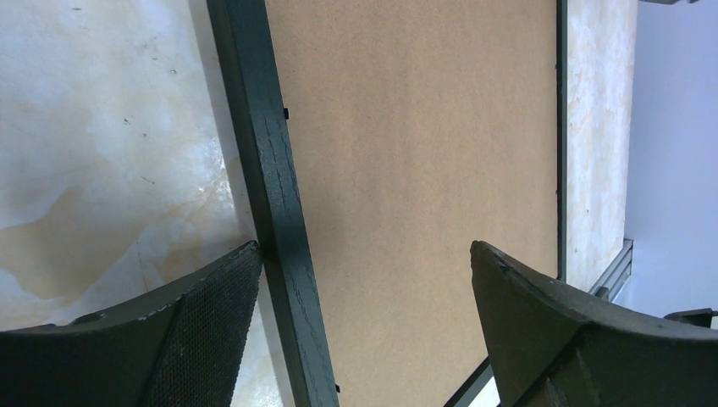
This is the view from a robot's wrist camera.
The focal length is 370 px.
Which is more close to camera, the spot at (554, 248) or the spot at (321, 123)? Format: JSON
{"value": "spot at (321, 123)"}

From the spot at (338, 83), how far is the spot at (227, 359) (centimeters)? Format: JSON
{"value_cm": 12.2}

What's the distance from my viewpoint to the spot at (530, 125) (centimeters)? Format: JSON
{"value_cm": 32.8}

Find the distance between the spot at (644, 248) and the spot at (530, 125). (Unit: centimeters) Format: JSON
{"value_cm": 58.3}

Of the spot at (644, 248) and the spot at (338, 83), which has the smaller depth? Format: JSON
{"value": "spot at (338, 83)"}

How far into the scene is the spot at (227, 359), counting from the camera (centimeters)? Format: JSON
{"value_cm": 11.3}

